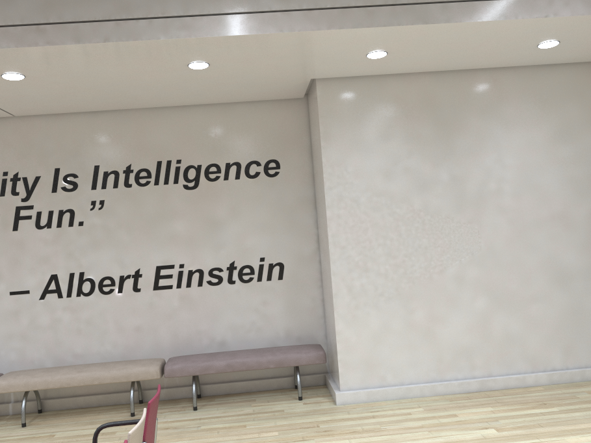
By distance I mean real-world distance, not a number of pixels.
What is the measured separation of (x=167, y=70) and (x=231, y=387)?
12.3ft

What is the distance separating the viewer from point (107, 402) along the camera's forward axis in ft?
22.2

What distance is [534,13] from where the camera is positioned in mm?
4857

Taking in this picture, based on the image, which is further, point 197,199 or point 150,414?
point 197,199

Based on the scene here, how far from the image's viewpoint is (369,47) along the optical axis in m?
5.25

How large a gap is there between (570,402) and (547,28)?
3.56m

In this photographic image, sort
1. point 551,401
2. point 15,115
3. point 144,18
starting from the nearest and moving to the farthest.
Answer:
point 144,18 < point 551,401 < point 15,115

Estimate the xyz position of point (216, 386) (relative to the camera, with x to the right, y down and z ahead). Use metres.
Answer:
(-0.95, 1.98, 6.87)

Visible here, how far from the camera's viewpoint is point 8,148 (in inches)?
267

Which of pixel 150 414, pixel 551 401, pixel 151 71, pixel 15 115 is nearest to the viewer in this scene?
pixel 150 414

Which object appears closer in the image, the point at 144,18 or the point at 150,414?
the point at 150,414

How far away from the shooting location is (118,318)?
6.86 meters

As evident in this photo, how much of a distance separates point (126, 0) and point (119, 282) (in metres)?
3.46

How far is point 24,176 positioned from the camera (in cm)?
680

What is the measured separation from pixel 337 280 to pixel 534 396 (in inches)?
92.1

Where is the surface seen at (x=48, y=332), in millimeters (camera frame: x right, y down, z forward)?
(-2940, 1327, 6784)

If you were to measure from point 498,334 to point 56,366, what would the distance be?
5113mm

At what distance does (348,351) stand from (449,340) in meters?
1.12

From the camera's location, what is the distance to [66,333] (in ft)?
22.3

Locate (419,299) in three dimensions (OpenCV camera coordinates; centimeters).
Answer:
(135, 85, 629)

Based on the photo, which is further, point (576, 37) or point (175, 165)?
point (175, 165)

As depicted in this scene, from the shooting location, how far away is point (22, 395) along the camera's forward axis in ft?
22.1

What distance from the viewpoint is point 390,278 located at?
627 cm
